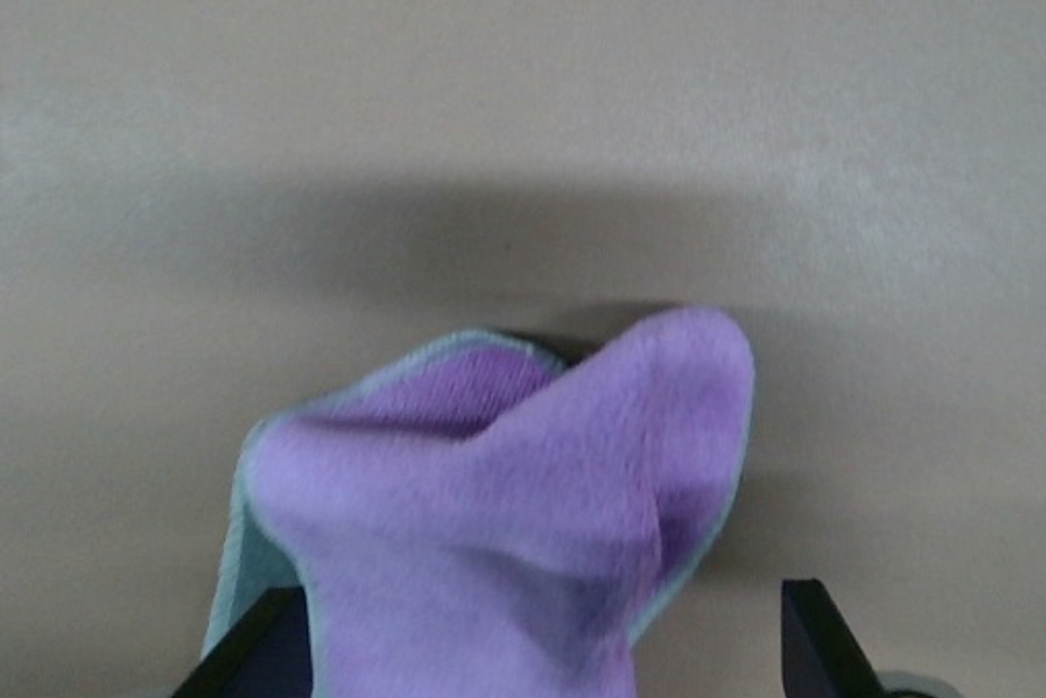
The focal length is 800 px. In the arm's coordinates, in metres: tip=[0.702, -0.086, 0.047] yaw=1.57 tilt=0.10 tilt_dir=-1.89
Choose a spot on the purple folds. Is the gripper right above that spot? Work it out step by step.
Purple folds: at (496, 568)
Where the gripper would land: (560, 557)
Gap right in the picture ≈ -0.017 m
Gap up in the picture ≈ -0.007 m
Picture right, in the arm's axes = (cos(yaw), sin(yaw)) = (cos(1.57), sin(1.57)) = (0.001, 1.000)
Picture up, in the arm's axes = (-sin(yaw), cos(yaw)) = (-1.000, 0.001)
Move = gap right × picture right + gap up × picture up = -0.017 × (0.001, 1.000) + (-0.007) × (-1.000, 0.001) = (0.007, -0.017) m
Target = tip + move = (0.702, -0.086) + (0.007, -0.017) = (0.709, -0.103) m
Length of the move = √(0.007² + (-0.017)²) = 0.018 m
Lined up (within 0.02 m)? 0.018 < 0.02, so yes
